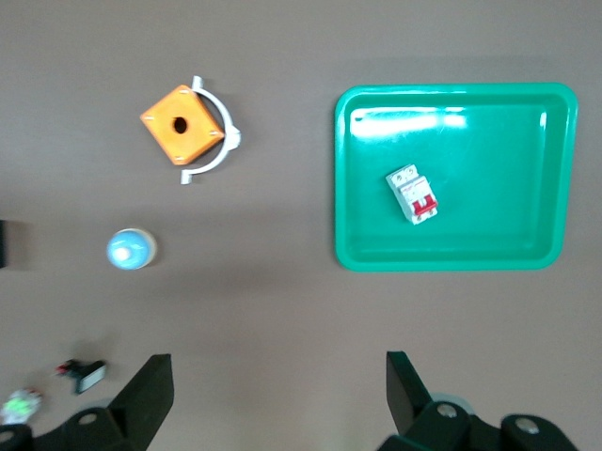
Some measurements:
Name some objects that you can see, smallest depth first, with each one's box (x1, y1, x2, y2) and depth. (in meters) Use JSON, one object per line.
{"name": "white circuit breaker", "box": [386, 164, 438, 225], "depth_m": 0.479}
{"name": "blue round button", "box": [107, 228, 156, 271], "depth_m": 0.529}
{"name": "green plastic tray", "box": [335, 83, 578, 272], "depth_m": 0.530}

